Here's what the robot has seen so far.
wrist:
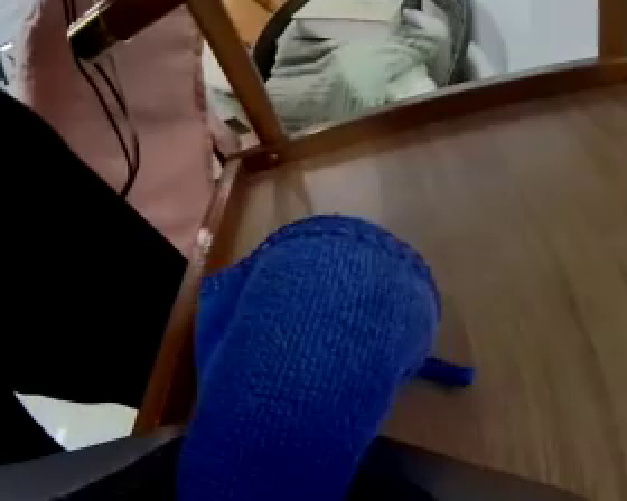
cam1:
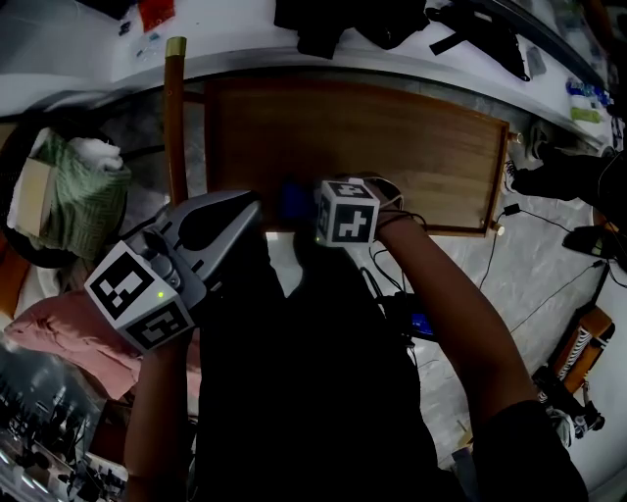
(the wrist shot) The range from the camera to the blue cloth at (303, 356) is 2.5 inches.
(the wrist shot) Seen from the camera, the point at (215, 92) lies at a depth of 41.2 inches.
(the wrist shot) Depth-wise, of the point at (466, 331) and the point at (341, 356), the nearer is the point at (341, 356).
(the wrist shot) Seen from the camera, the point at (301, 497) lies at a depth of 2.4 inches.
